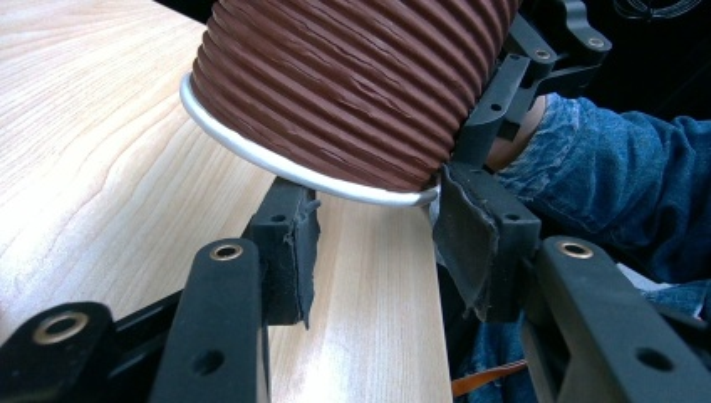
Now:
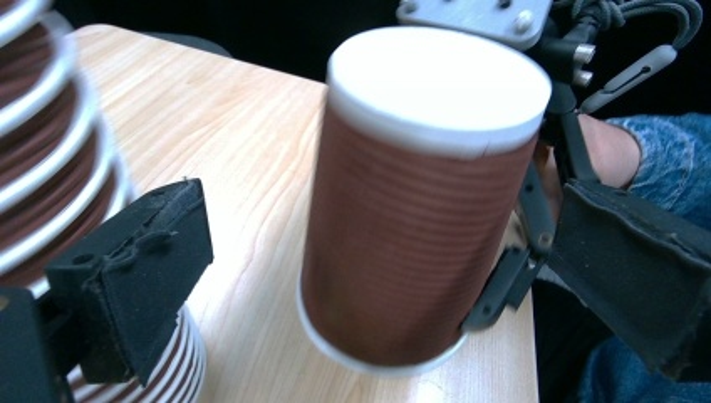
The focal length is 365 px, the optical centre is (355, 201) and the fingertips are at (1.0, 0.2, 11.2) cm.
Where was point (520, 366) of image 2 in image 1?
[428, 326]
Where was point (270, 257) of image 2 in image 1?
[130, 191]
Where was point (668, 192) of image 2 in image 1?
[560, 147]
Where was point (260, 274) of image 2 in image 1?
[113, 207]
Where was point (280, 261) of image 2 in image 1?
[145, 196]
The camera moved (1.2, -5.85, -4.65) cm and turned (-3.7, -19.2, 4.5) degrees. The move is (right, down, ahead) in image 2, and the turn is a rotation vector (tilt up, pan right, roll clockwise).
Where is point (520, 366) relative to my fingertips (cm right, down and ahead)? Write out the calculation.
Same point in image 1: (428, 326)
Lens distortion: small
With the camera's turn undone = (428, 326) rotated by (3.7, 19.2, -4.5) degrees = (577, 304)
Shift in y = 304 - 366 = -62 px
Pixels from centre = 304 - 201 = 103 px
Depth = (focal length × move down - pixels from centre × move ahead) / shift = (365 × (-5.85) - 103 × (-4.65)) / (-62) = (-2135.25 - (-478.95)) / (-62) = -1656.3 / (-62) = 26.7 cm
Right of the camera = (x - centre x) × depth / focal length = (520 - 355) × 26.7 / 365 = 12.1 cm
Down from the camera = (y - centre y) × depth / focal length = (366 - 201) × 26.7 / 365 = 12.1 cm
Offset = (right, down, depth) - fingertips = (12.1, 12.1, 26.7) - (1.0, 0.2, 11.2) = (11.1, 11.9, 15.5) cm
Between the fingers? no
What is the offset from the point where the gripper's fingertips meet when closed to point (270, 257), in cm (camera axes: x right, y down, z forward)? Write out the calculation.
Same point in image 1: (130, 191)
Lens distortion: small
With the camera's turn undone = (130, 191) rotated by (3.7, 19.2, -4.5) degrees = (273, 181)
Shift in y = 181 - 257 = -76 px
Pixels from centre = 181 - 201 = -20 px
Depth = (focal length × move down - pixels from centre × move ahead) / shift = (365 × (-5.85) - (-20) × (-4.65)) / (-76) = (-2135.25 - 93) / (-76) = -2228.25 / (-76) = 29.3 cm
Right of the camera = (x - centre x) × depth / focal length = (270 - 355) × 29.3 / 365 = -6.8 cm
Down from the camera = (y - centre y) × depth / focal length = (257 - 201) × 29.3 / 365 = 4.5 cm
Offset = (right, down, depth) - fingertips = (-6.8, 4.5, 29.3) - (1.0, 0.2, 11.2) = (-7.8, 4.3, 18.1) cm
Between the fingers? no
